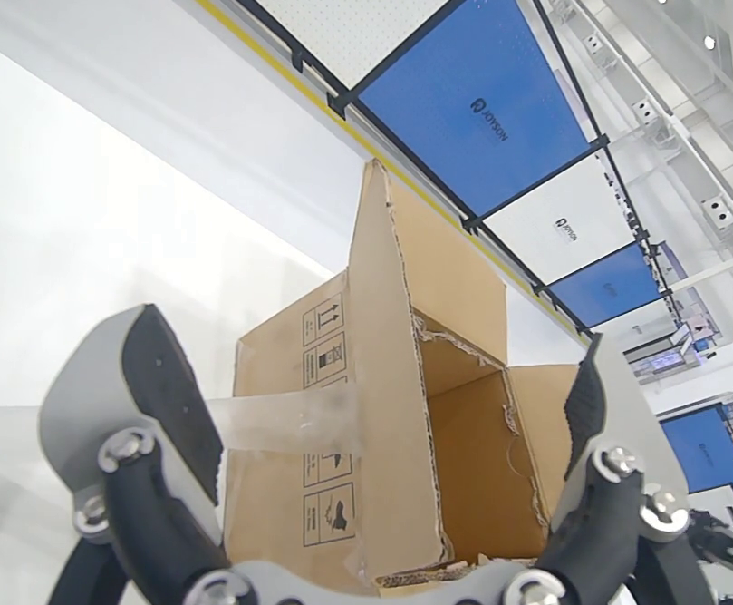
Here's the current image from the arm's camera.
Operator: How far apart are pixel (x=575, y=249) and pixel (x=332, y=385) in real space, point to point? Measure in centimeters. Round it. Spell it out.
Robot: three hundred eighty-three centimetres
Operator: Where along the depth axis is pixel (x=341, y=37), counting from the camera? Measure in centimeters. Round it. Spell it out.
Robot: two hundred fourteen centimetres
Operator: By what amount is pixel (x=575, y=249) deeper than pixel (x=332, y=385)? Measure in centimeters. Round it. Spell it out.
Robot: three hundred thirty-four centimetres
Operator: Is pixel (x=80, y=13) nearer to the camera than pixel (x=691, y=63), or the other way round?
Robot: pixel (x=80, y=13)
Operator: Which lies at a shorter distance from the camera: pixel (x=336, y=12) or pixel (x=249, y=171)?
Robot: pixel (x=249, y=171)
